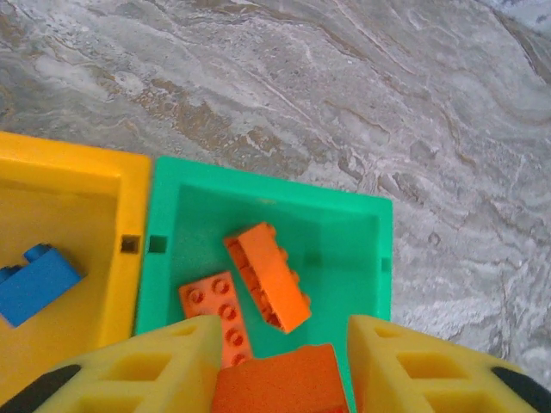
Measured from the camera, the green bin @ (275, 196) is 15.1 centimetres away.
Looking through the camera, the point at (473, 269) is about 31.4 centimetres away.
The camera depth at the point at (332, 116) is 26.6 centimetres.
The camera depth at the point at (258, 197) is 14.9 centimetres.
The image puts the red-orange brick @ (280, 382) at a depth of 7.9 centimetres.
